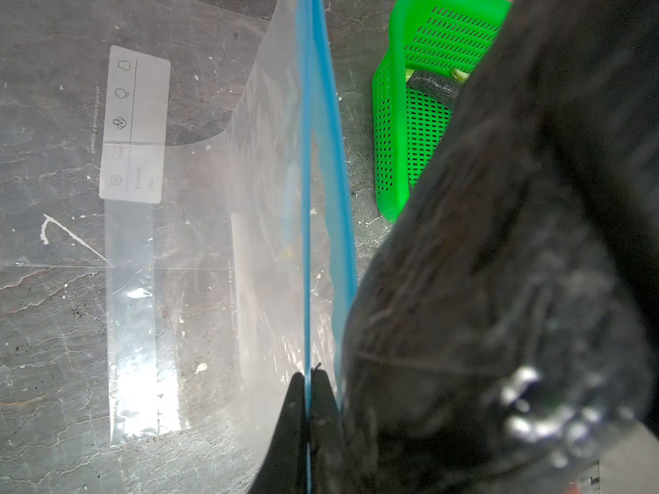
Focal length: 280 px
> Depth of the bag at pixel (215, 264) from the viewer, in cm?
Its depth is about 28.7cm.
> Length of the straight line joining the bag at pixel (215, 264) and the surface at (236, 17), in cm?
Somewhere around 26.0cm.
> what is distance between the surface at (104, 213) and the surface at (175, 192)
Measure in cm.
They're about 6.5cm apart.
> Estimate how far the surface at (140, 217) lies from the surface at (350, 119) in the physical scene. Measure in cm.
About 26.5cm, straight-line.
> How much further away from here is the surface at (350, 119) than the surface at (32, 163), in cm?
Just about 12.7cm.
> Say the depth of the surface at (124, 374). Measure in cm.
25.4cm from the camera.
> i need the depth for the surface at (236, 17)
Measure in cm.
Somewhere near 29.5cm.
